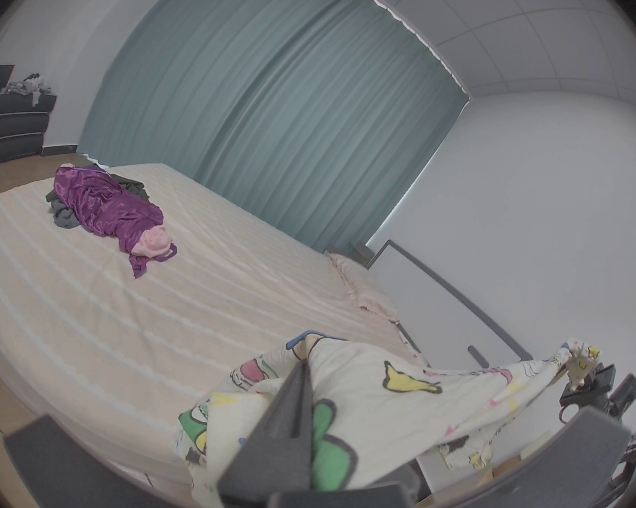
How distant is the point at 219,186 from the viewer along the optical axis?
157.3cm

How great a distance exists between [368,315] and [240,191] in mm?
1455

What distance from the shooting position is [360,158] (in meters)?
1.716

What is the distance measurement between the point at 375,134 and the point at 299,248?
4.270ft

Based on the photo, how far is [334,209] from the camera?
1.899 meters

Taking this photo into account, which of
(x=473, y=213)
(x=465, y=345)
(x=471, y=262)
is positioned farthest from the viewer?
(x=473, y=213)

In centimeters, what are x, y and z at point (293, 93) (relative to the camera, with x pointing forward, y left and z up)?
(136.2, 20.1, 136.1)

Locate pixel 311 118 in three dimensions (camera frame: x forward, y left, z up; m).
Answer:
(1.485, 0.055, 1.172)

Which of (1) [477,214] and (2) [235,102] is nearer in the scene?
(1) [477,214]

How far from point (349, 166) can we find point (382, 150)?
379mm

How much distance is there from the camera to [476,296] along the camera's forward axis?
90.7cm

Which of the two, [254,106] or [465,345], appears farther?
[254,106]

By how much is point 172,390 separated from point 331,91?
2.056 metres

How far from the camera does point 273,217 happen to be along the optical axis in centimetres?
180.2

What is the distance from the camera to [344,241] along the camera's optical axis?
6.846 feet

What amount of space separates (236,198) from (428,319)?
179.5cm

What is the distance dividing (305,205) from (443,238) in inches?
47.86

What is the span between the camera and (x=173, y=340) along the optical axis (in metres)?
0.321

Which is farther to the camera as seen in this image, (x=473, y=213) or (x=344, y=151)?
(x=344, y=151)

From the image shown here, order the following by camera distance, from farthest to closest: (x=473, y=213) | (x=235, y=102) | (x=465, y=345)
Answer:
(x=235, y=102), (x=473, y=213), (x=465, y=345)

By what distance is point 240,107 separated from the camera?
4.381 ft

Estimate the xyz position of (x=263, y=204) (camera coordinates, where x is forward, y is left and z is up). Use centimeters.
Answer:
(173.2, 50.4, 45.5)

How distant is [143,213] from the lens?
472mm
